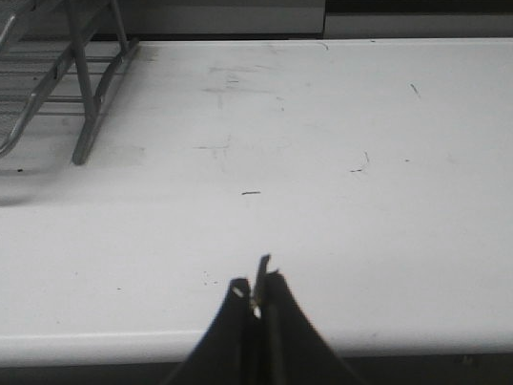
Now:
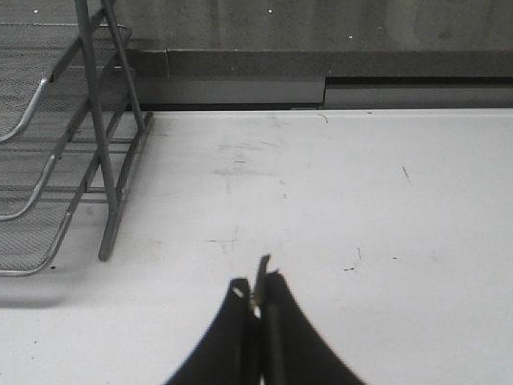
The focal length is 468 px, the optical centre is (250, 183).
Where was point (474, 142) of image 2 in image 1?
[486, 65]
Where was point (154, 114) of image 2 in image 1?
[140, 42]
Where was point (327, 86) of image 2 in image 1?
[327, 13]
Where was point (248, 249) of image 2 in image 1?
[242, 154]
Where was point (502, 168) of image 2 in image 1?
out of view
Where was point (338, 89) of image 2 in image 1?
[339, 16]
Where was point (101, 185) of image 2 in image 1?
[78, 94]
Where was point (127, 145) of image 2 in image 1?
[107, 63]
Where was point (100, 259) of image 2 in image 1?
[74, 163]
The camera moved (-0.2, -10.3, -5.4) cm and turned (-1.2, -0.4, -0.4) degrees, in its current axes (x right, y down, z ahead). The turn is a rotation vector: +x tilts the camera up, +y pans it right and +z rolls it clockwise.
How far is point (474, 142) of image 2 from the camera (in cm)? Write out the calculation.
Match in image 1: (486, 65)
Lens distortion: small
Without the rotation = (486, 65) rotated by (1.2, 0.4, 0.4) degrees = (492, 56)
Disparity in y = 56 - 142 = -86 px
Pixels from centre = 56 - 183 = -127 px
Depth = (focal length × move down - pixels from centre × move ahead) / disparity = (468 × (-10.3) - (-127) × (-5.4)) / (-86) = (-4820.4 - 685.8) / (-86) = -5506.2 / (-86) = 64.0 cm
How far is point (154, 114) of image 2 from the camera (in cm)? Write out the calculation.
Match in image 1: (140, 42)
Lens distortion: small
Without the rotation = (140, 42) rotated by (1.2, 0.4, 0.4) degrees = (144, 31)
Disparity in y = 31 - 114 = -83 px
Pixels from centre = 31 - 183 = -152 px
Depth = (focal length × move down - pixels from centre × move ahead) / disparity = (468 × (-10.3) - (-152) × (-5.4)) / (-83) = (-4820.4 - 820.8) / (-83) = -5641.2 / (-83) = 68.0 cm
